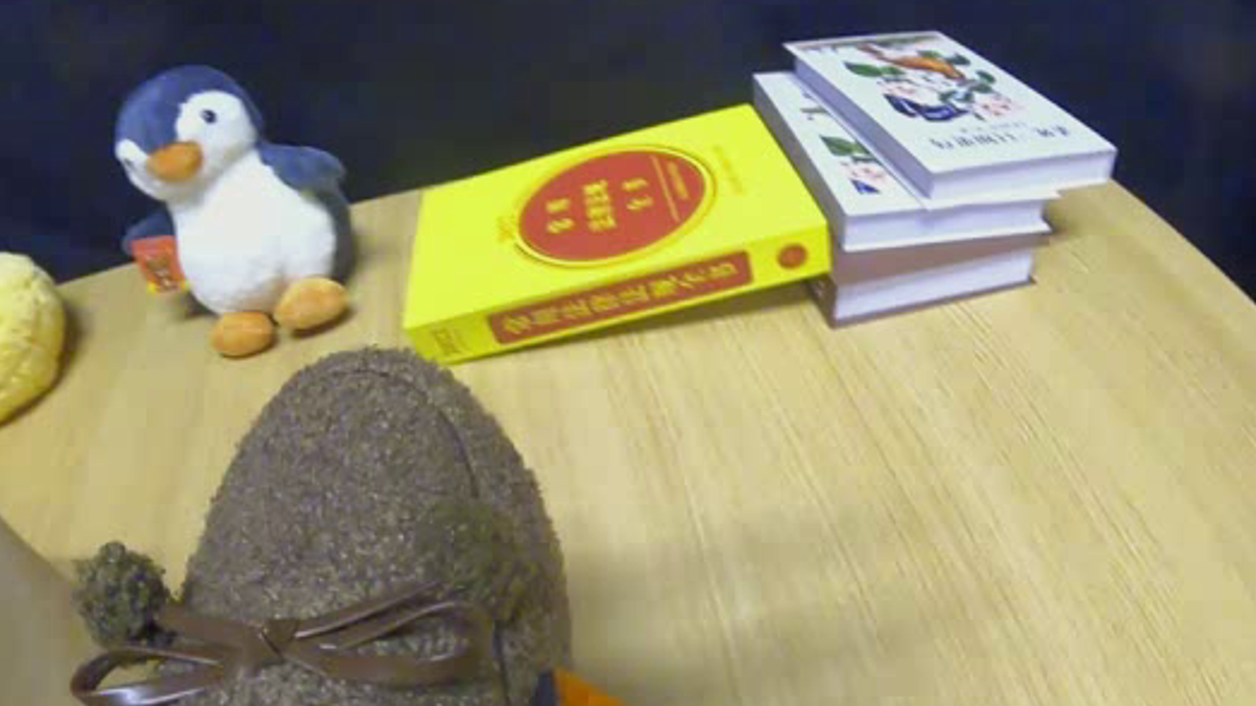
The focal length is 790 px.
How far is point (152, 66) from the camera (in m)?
0.646
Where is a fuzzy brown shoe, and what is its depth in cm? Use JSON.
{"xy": [361, 560], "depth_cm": 14.0}
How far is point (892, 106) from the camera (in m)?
0.470
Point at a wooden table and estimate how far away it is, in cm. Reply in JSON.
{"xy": [997, 548], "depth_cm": 31.3}
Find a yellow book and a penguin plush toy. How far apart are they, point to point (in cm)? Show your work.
Yellow book: at (613, 231), depth ≈ 47.6 cm
Penguin plush toy: at (229, 207), depth ≈ 50.6 cm
Gap across the image ≈ 25.8 cm
Depth gap = 50.6 - 47.6 = 3.0 cm
Straight-line distance = √(gap across the image² + depth gap²) = √(25.8² + 3.0²) = 26.0 cm
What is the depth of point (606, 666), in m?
0.323
